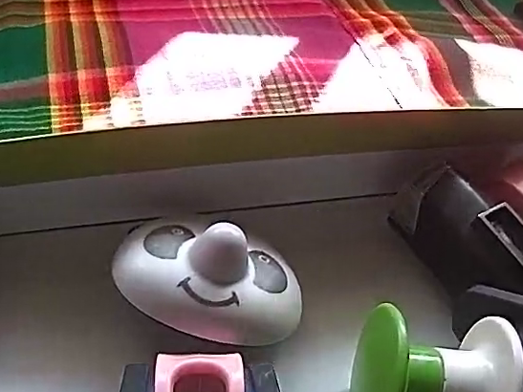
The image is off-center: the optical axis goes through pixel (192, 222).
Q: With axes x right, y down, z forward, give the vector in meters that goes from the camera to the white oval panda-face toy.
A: (0.004, 0.011, 0.126)
